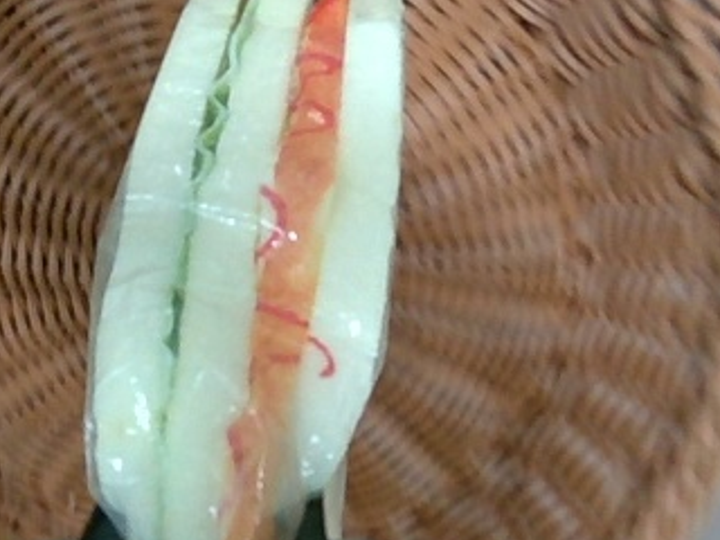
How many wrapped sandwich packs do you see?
One

So how far away from us is the point at (282,61) in this picture?
15.9 centimetres

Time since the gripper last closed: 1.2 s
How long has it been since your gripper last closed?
1.2 s

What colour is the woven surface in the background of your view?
Brown

If you measured from the camera, how much farther would the point at (437,32) be than the point at (248,226)?
10.1 centimetres

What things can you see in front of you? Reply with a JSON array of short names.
["wrapped sandwich", "wicker basket"]

Which is closest to the camera between the point at (451,154) and the sandwich @ (246,325)?
the sandwich @ (246,325)

